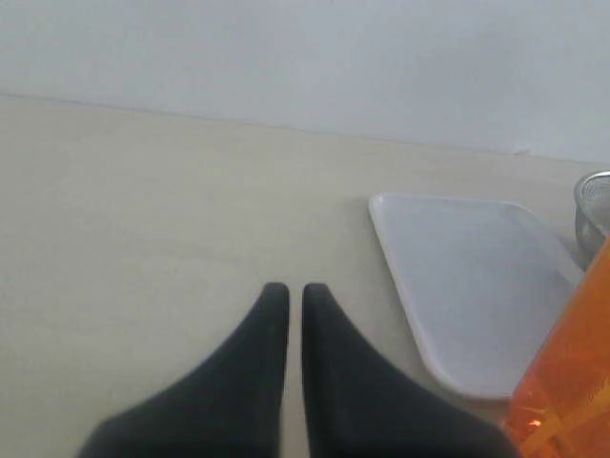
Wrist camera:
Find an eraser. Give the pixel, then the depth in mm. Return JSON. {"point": null, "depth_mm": null}
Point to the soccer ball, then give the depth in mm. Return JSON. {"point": null, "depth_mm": null}
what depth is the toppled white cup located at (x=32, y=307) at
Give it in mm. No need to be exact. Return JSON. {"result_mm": null}
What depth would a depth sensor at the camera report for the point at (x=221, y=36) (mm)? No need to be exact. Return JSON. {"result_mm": 591}
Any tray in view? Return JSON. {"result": true}
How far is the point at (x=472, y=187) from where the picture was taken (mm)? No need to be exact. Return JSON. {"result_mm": 589}
